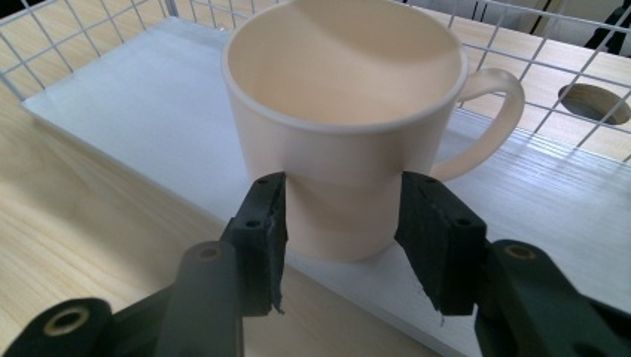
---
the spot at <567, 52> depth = 298 millimetres
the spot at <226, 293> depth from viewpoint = 57 millimetres
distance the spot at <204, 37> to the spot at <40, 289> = 226 millimetres
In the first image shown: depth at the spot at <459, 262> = 72 millimetres
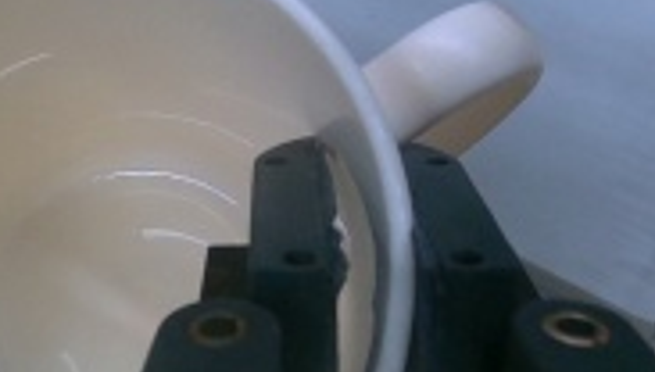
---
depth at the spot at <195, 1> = 129 millimetres
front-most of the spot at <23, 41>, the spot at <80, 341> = The spot at <23, 41>
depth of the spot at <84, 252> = 182 millimetres
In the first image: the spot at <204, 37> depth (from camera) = 291 millimetres
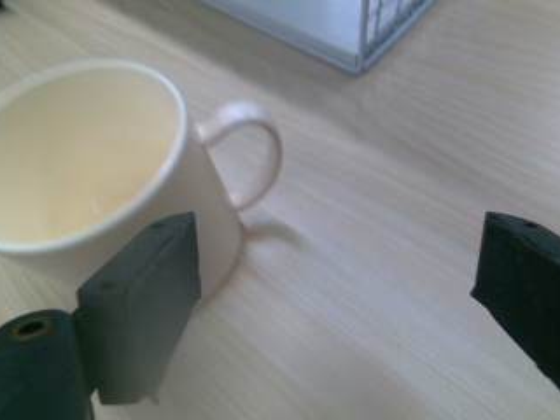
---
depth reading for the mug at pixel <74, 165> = 173 millimetres
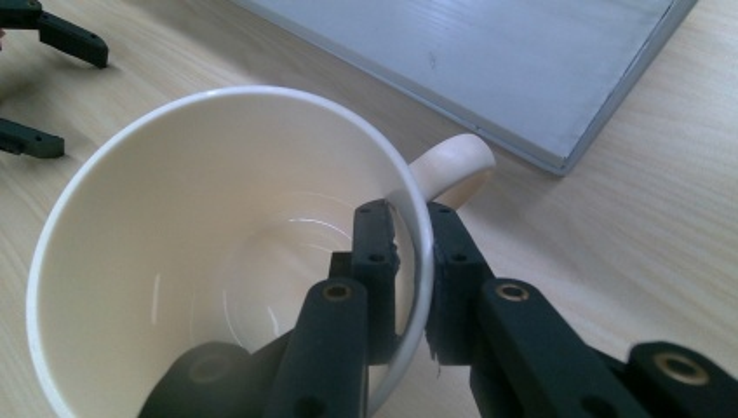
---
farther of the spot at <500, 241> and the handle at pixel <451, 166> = The spot at <500, 241>
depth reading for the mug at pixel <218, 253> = 177 millimetres
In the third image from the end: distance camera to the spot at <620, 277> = 195 millimetres
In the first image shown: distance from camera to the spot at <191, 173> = 195 millimetres
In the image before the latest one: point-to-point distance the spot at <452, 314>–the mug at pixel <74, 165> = 186 millimetres
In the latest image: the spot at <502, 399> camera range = 65 millimetres
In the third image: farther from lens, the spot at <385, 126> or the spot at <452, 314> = The spot at <385, 126>
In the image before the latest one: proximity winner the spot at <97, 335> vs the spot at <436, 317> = The spot at <97, 335>
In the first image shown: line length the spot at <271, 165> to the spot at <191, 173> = 117 millimetres
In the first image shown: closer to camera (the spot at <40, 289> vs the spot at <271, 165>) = The spot at <271, 165>
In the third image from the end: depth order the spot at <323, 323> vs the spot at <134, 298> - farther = The spot at <134, 298>
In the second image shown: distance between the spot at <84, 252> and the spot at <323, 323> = 118 millimetres
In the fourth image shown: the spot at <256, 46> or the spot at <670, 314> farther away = The spot at <256, 46>
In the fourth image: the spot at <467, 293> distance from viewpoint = 77 millimetres
